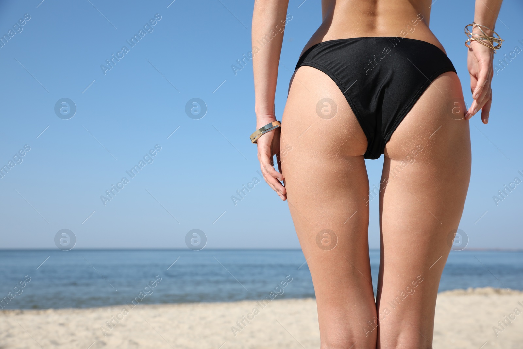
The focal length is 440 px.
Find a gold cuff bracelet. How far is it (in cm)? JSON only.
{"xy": [264, 130], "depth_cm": 83.9}
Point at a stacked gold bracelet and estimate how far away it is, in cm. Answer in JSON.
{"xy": [482, 37], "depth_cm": 80.9}
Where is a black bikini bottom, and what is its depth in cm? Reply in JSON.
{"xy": [379, 79], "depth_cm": 76.5}
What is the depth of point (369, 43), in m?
0.769
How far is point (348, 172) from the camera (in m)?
0.731
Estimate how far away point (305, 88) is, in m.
0.773
